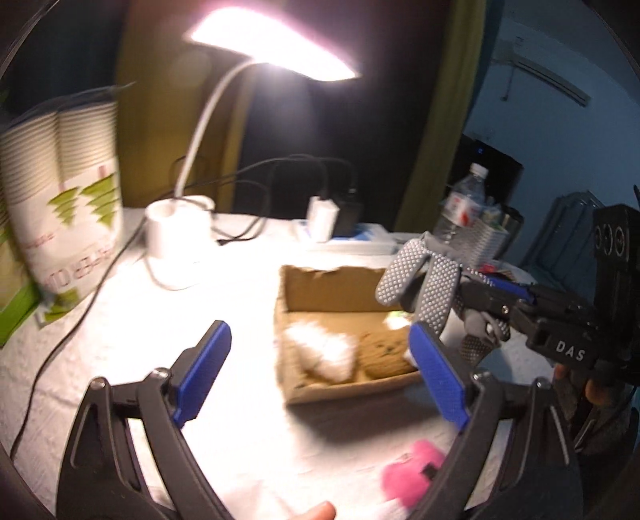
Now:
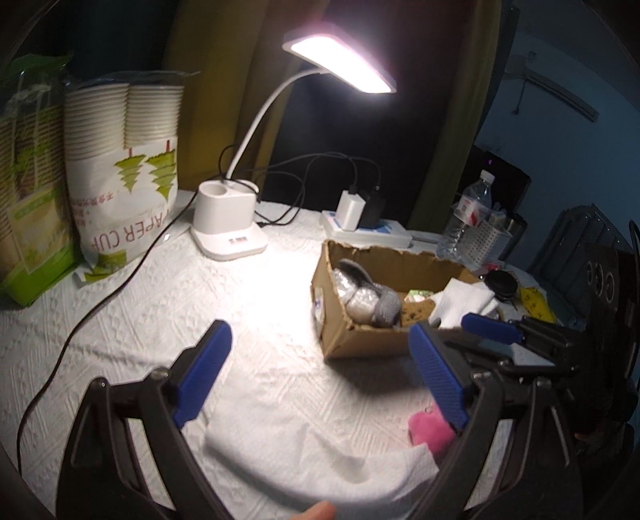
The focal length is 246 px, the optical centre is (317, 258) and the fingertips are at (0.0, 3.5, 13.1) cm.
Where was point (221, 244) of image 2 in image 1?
[176, 271]
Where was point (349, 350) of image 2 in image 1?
[309, 398]
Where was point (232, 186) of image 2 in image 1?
[182, 205]
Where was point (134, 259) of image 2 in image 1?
[87, 295]
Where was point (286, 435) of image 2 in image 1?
[240, 491]
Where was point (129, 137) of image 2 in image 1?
[64, 169]
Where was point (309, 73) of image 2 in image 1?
[243, 67]
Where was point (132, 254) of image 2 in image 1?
[85, 290]
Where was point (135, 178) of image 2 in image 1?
[72, 212]
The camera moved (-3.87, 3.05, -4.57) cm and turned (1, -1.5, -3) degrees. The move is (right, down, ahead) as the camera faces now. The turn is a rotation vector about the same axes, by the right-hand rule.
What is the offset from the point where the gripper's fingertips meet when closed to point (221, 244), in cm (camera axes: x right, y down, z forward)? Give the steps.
Match in image 1: (176, 271)
Lens distortion: too large to triangulate
Depth: about 31.3 cm
Right of the camera: about -12.9 cm
Down from the camera: about -1.9 cm
From the fingertips = (right, down, depth) - fingertips = (-12.9, -1.9, 31.3) - (0.0, 3.5, 13.1) = (-12.9, -5.4, 18.2) cm
Is that point where the fingertips would close? no
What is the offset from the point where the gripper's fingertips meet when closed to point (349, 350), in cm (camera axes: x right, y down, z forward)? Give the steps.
Match in image 1: (309, 398)
Lens distortion: too large to triangulate
Depth: about 22.4 cm
Right of the camera: about 3.1 cm
Down from the camera: about 8.9 cm
From the fingertips = (right, down, depth) - fingertips = (3.1, 8.9, 22.4) - (0.0, 3.5, 13.1) = (3.1, 5.4, 9.3) cm
Is that point where the fingertips would close? no
